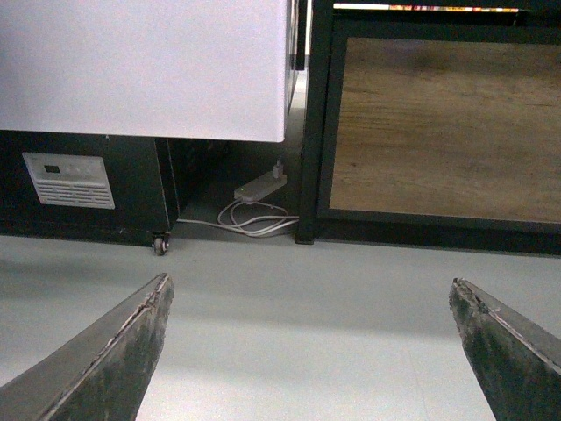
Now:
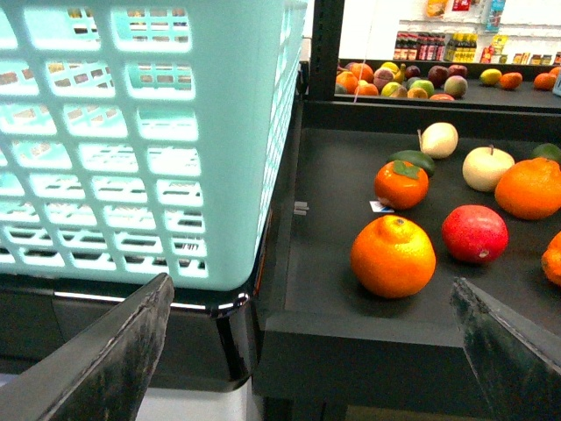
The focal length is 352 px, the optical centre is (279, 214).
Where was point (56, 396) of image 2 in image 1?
on the gripper
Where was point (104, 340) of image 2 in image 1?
on the gripper
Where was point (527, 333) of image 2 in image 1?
on the gripper
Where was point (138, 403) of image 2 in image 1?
on the gripper
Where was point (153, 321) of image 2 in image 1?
on the gripper
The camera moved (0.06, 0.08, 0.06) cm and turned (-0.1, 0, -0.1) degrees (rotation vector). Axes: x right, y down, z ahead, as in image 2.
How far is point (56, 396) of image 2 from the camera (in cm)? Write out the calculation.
Match in image 1: it moves with the camera, so can't triangulate
Depth by eye ~ 5.8 cm
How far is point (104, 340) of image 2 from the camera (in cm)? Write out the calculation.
Match in image 1: it moves with the camera, so can't triangulate
Depth by eye ~ 7.1 cm
